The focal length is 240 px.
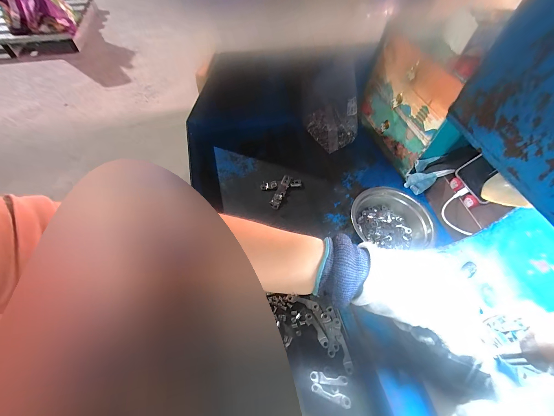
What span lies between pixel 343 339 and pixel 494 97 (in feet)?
1.007

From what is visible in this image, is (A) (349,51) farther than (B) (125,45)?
No

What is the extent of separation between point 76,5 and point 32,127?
3.024ft

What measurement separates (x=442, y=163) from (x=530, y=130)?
0.418 meters

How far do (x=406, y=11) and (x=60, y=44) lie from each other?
7.096 ft

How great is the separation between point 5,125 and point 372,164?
1.948m

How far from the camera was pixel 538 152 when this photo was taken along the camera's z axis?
9.1 cm

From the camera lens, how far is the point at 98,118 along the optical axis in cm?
153.2

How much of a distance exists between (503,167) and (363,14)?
40.2 centimetres

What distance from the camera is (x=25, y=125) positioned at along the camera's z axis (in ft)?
4.601

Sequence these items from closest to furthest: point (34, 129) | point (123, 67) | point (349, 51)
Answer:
point (349, 51), point (34, 129), point (123, 67)

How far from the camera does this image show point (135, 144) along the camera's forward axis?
1456 mm

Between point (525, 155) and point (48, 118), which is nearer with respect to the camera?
point (525, 155)

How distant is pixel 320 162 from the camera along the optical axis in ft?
1.841

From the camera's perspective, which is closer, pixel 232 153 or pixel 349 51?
pixel 349 51

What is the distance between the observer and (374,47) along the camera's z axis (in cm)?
48.5

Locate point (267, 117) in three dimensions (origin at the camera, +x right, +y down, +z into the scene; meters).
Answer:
(-0.024, -0.222, 0.598)

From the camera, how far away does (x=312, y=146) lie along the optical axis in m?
0.599

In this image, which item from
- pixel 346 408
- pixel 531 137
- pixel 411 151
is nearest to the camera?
pixel 531 137

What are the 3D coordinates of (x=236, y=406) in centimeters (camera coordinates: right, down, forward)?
(-3.7, 18.2, 22.4)

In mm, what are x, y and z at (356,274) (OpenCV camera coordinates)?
(65, 55, 201)

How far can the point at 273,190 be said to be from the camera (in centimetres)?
51.7

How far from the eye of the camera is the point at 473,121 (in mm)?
112
